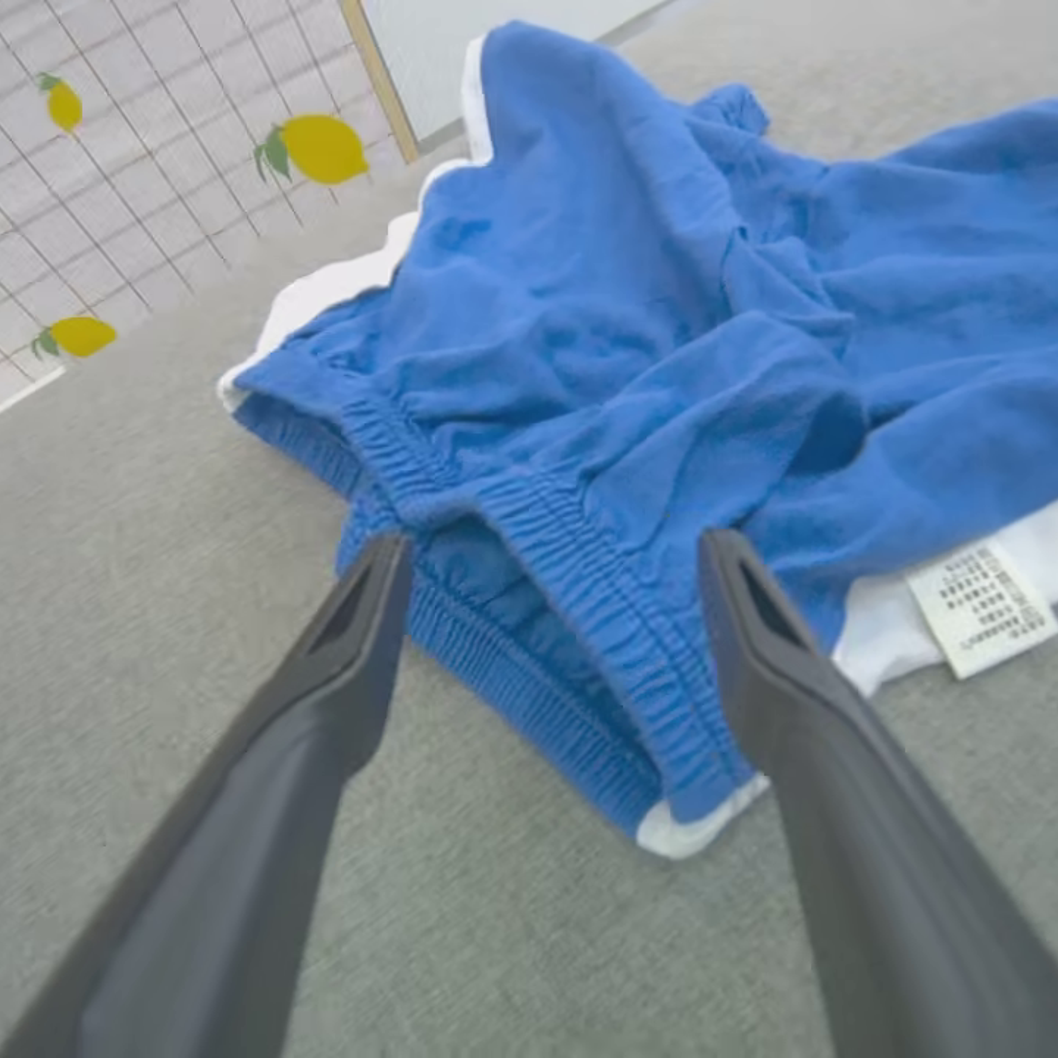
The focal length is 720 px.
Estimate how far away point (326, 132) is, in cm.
80.5
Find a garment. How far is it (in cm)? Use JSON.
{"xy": [1048, 310], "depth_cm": 19.4}
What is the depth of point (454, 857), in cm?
15.7
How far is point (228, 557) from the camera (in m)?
0.224
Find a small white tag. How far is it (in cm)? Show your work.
Location: (989, 614)
Edge pixels: (957, 552), (1010, 657)
Size in pixels = sqrt((1010 - 957)^2 + (657 - 552)^2) = 118 px
Real size ≈ 2.5 cm
Depth = focal length * real size / size in pixels = 720 * 2.5 / 118 = 15.3 cm
